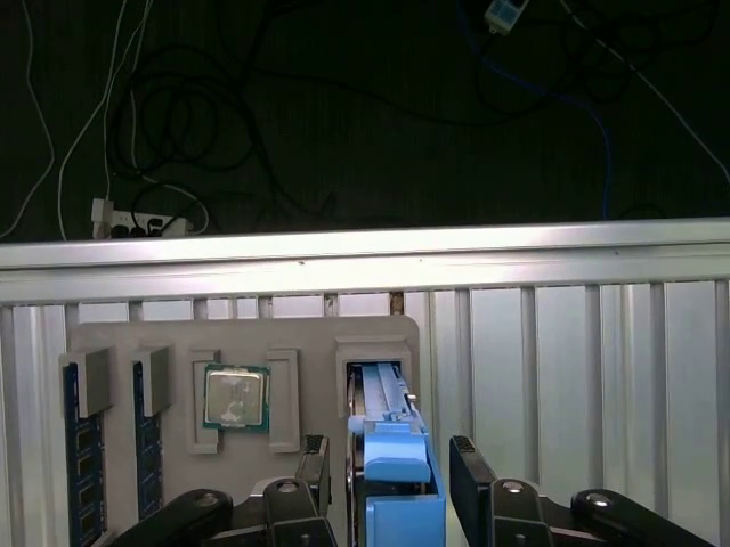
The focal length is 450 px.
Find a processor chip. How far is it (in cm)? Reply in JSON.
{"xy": [236, 390], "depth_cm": 25.4}
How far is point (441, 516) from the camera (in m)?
0.117
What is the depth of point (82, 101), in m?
1.102
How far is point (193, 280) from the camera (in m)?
0.272
